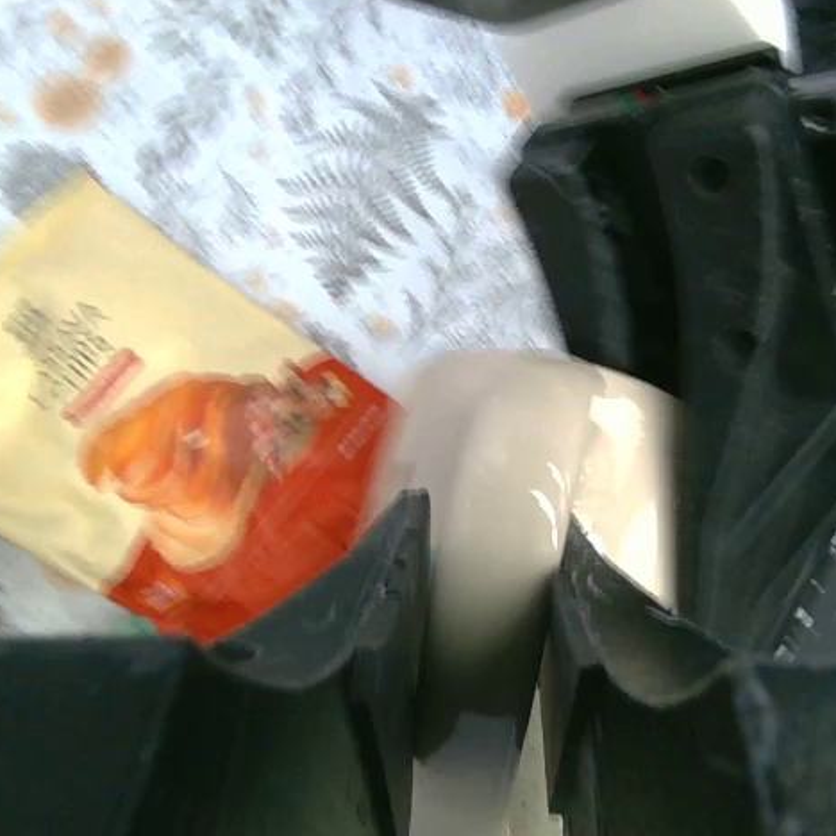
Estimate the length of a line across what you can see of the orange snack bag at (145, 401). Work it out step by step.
Real span ≈ 17.5 cm
Edge pixels: (34, 553), (230, 287)
Span in the image = √((230 − 34)² + (553 − 287)²) = 330 px
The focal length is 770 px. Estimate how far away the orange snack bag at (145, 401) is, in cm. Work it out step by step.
Depth = focal length × real span / span in the image = 770 × 17.5 / 330 = 40.8 cm
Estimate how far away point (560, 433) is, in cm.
11.5
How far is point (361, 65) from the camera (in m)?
0.513
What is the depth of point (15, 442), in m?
0.419
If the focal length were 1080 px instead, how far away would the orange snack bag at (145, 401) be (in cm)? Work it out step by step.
Depth = focal length × real span / span in the image = 1080 × 17.5 / 330 = 57.3 cm
